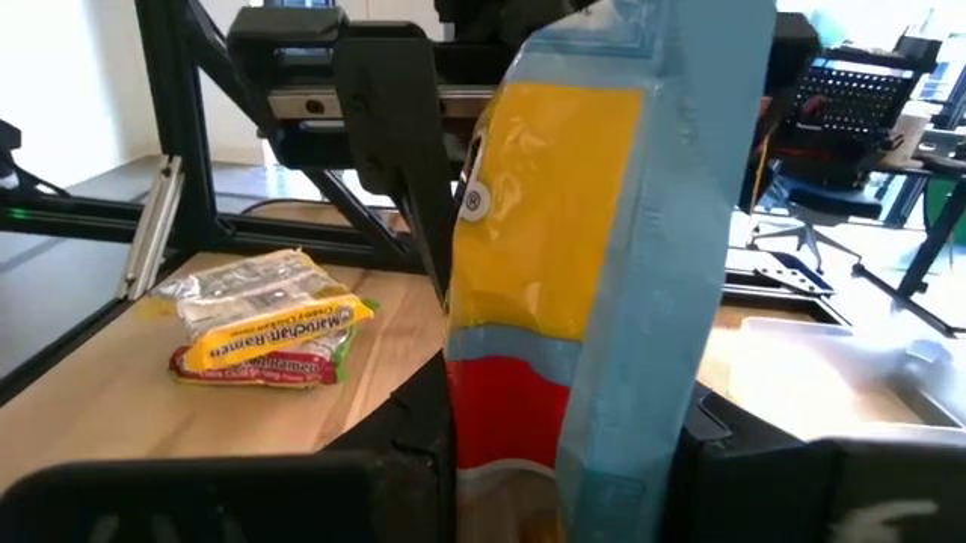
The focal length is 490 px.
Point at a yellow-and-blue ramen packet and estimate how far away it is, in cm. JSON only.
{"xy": [609, 163], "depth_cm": 6.2}
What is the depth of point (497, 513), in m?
0.072
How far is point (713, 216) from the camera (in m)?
0.060
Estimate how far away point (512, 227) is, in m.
0.067
